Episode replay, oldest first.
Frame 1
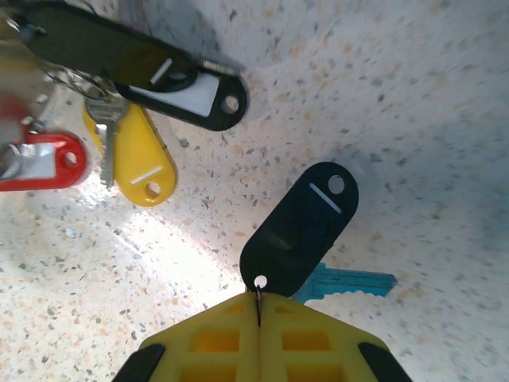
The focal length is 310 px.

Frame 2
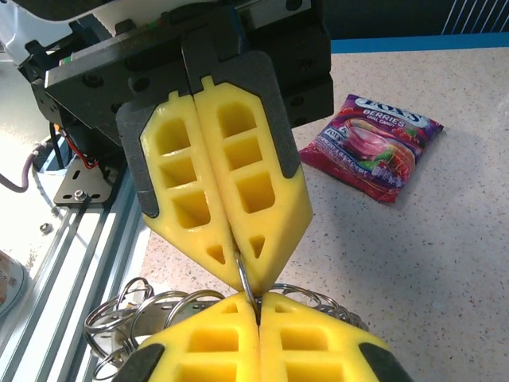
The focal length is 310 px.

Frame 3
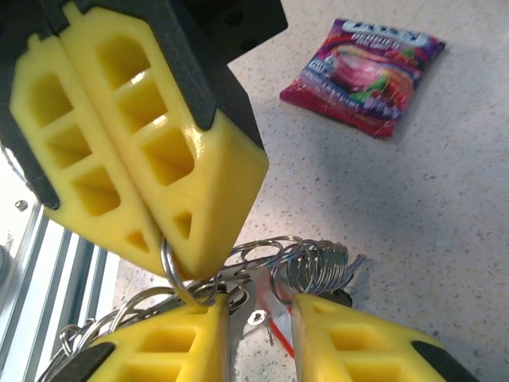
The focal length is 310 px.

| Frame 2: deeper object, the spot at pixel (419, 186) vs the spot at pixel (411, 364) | the spot at pixel (419, 186) |
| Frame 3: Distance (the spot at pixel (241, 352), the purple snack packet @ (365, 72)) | 29 cm |
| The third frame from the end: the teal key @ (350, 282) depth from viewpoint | 12 cm |
